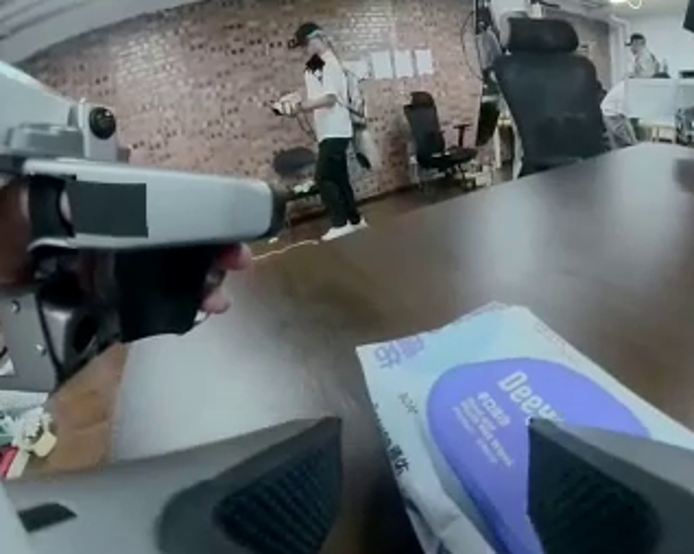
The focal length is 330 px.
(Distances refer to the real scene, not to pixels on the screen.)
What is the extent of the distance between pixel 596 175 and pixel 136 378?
0.70 meters

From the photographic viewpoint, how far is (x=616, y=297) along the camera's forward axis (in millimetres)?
190

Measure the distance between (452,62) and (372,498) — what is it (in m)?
4.62

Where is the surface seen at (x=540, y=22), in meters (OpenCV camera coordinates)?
(0.723, -1.043, 0.966)

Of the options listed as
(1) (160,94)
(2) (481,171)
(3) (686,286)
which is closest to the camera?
(3) (686,286)

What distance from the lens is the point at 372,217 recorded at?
3331mm

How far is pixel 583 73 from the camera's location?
99.0 cm

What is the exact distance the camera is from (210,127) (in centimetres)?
305.7

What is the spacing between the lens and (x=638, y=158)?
20.11 inches

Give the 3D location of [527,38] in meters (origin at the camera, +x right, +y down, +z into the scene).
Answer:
(0.664, -0.960, 0.990)

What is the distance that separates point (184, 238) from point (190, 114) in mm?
3527

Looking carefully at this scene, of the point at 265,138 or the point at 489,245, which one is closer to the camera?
the point at 489,245

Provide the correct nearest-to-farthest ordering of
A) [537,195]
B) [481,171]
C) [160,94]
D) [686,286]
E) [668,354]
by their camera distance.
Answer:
[668,354] → [686,286] → [537,195] → [160,94] → [481,171]

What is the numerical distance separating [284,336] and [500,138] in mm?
4720

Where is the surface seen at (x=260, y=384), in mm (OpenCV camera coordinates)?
(-61, 75, 230)

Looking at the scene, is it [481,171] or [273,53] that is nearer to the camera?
[273,53]

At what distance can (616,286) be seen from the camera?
0.20 m

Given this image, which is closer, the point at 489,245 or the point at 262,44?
the point at 489,245

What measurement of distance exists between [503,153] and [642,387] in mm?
4813

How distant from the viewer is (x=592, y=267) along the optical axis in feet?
0.76

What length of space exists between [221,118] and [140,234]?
3510 mm

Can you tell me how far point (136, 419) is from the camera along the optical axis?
0.23 meters

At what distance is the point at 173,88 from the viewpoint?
110.91 inches
